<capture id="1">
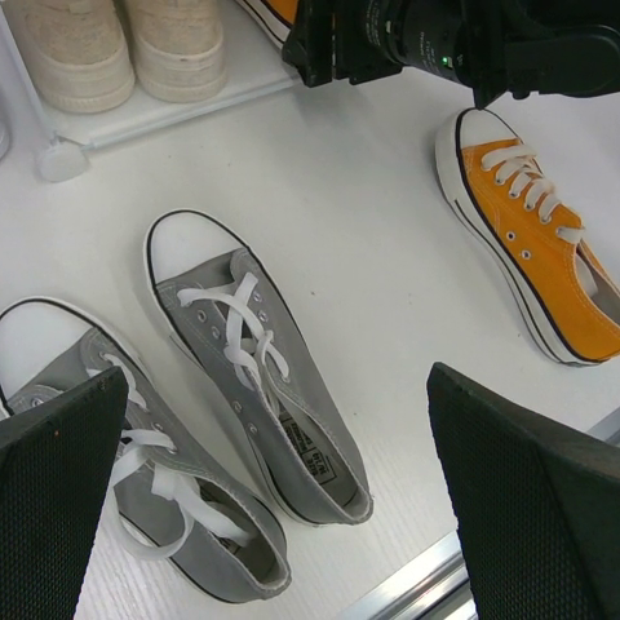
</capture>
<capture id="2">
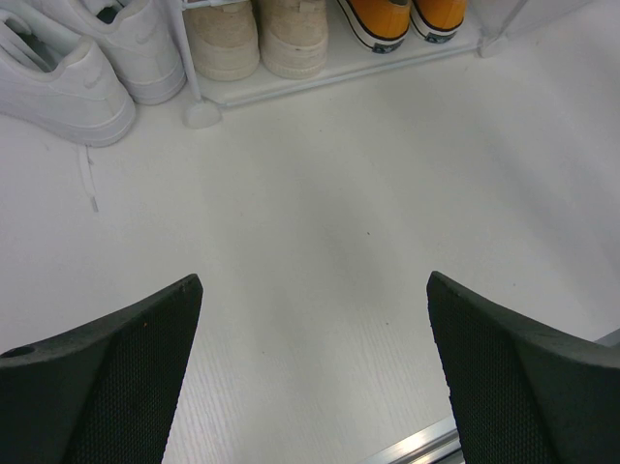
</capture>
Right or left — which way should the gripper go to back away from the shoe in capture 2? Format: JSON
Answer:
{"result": "right"}
